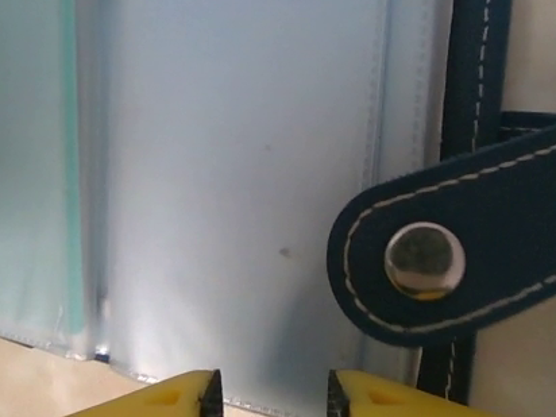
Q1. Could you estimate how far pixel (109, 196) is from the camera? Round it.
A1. 11 cm

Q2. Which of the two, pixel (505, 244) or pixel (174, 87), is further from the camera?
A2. pixel (174, 87)

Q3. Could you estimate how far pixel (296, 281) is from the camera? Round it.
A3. 10 cm

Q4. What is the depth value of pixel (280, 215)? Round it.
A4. 10 cm

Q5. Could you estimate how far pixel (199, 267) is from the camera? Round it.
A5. 11 cm

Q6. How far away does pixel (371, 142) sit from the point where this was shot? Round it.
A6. 9 cm

